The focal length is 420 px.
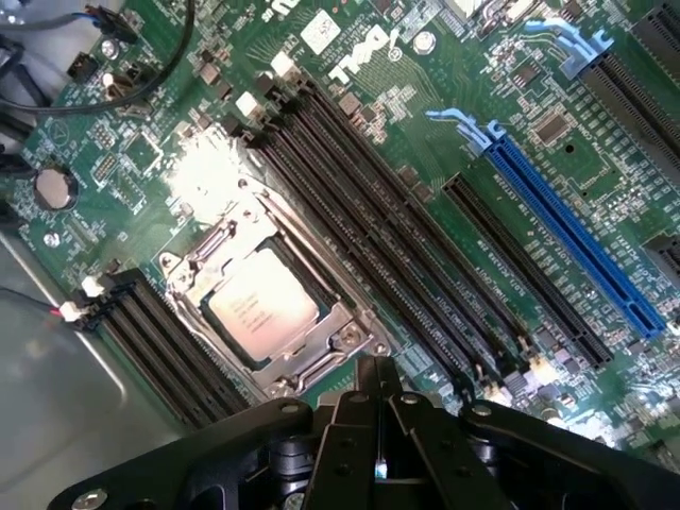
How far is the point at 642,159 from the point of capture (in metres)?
0.147

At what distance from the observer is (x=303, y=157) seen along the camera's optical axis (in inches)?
6.78

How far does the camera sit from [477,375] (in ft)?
0.553

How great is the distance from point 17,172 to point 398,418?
0.219 meters

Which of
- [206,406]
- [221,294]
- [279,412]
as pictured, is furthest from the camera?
[206,406]

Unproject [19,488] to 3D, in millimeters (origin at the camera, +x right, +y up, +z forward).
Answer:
(-121, -86, 157)

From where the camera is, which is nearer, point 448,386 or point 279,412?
point 279,412

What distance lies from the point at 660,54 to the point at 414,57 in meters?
0.081

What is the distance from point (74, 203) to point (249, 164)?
0.098 metres

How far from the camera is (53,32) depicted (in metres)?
0.211

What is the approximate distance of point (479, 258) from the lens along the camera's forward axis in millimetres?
167

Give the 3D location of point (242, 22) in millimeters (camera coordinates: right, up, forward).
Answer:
(-40, 99, 173)

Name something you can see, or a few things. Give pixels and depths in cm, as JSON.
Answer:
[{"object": "cpu", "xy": [260, 307], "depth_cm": 18.5}, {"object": "motherboard", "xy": [211, 170], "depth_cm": 18.8}]

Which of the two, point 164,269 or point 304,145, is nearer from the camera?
point 304,145

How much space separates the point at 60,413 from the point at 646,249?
24.9 centimetres

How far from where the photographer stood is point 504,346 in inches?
6.54

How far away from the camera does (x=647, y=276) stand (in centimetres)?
15.3

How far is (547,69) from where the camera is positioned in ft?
0.488
